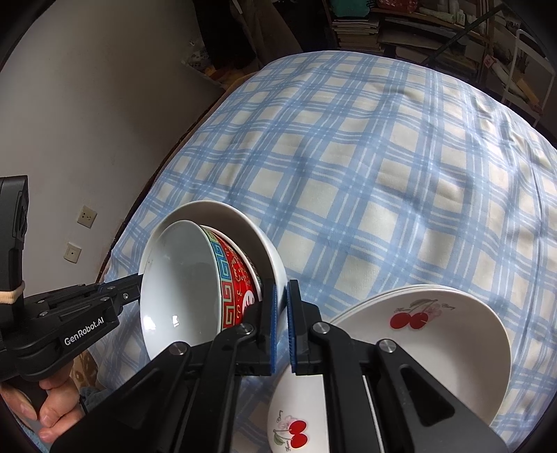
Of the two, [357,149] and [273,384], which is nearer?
[273,384]

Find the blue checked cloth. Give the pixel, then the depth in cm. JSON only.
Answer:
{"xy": [365, 167], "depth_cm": 17.9}

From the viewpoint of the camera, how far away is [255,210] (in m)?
0.20

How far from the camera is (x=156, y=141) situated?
874mm

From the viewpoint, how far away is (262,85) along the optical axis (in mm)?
320

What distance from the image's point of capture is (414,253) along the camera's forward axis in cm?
14.7

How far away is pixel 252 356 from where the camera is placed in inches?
2.66

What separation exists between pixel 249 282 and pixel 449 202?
0.18m

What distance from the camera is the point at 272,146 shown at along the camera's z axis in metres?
0.23

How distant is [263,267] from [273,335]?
56mm

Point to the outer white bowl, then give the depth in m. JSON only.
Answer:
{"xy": [268, 247], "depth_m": 0.122}

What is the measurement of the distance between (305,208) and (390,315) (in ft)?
0.36

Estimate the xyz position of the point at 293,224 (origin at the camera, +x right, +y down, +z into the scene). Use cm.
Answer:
(1.3, -0.6, 18.1)

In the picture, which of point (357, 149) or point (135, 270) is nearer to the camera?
point (357, 149)

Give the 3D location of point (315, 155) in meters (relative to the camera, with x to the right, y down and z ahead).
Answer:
(0.036, -0.073, 0.197)

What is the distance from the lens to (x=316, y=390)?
0.12 metres

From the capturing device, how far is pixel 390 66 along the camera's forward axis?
0.23 metres

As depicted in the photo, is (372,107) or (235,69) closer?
(372,107)

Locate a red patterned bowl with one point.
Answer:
(238, 275)

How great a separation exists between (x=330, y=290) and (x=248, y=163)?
15.9 cm
